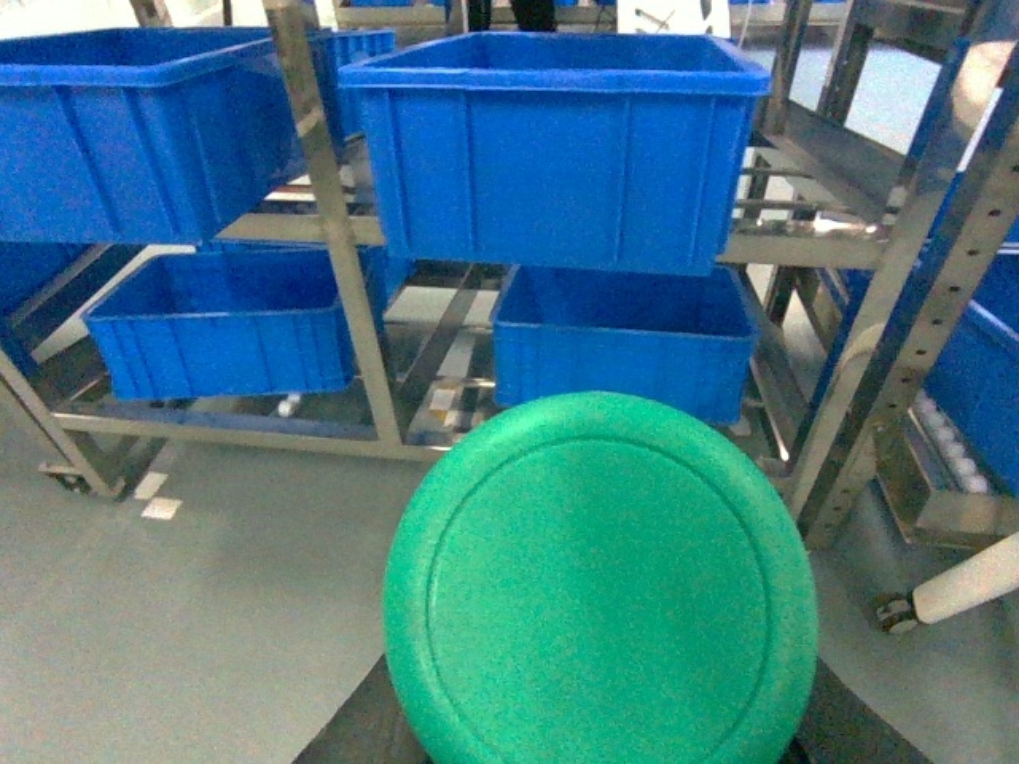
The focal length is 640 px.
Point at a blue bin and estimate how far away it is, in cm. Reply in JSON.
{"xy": [529, 150], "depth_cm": 54.9}
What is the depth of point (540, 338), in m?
1.041
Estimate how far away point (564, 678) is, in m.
0.067
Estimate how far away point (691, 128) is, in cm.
51.9
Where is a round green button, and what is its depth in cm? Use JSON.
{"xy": [599, 584], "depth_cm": 6.9}
